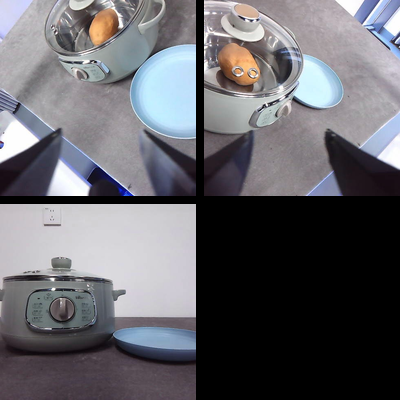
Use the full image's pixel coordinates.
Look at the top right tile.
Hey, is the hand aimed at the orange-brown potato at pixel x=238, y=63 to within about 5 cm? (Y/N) N
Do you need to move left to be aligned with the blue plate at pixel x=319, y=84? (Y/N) N
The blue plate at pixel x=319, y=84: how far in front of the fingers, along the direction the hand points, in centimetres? ~42.5 cm
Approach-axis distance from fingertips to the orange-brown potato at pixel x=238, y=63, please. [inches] ~9.6 in
